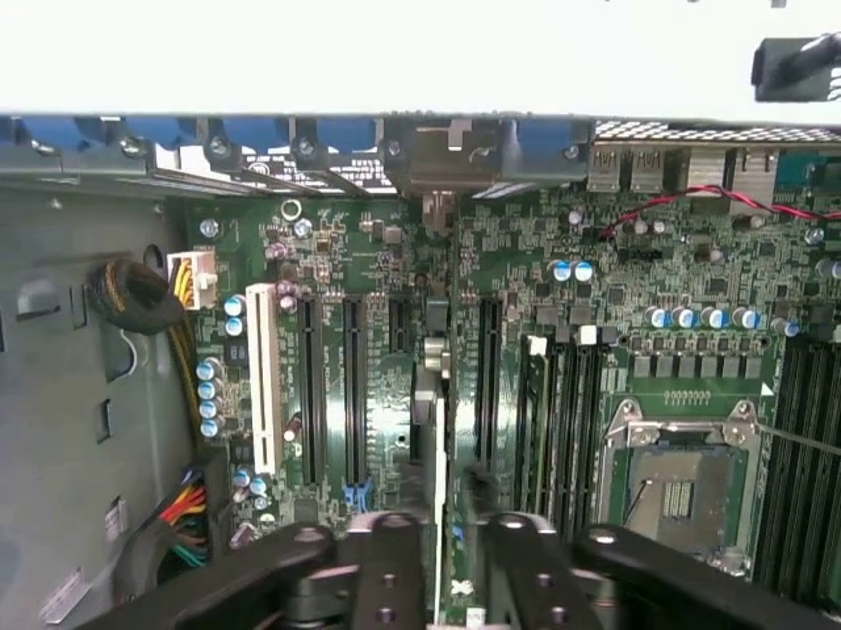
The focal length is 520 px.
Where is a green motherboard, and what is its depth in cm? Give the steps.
Location: (614, 379)
Edge pixels: (218, 415), (783, 398)
Apparent size = √((783 − 218)² + (415 − 398)²) = 565 px
True size ≈ 26.9 cm
Distance from the camera = focal length × true size / apparent size = 520 × 26.9 / 565 = 24.8 cm
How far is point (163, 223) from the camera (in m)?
0.22
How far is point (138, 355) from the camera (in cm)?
19.7
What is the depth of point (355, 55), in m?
0.08
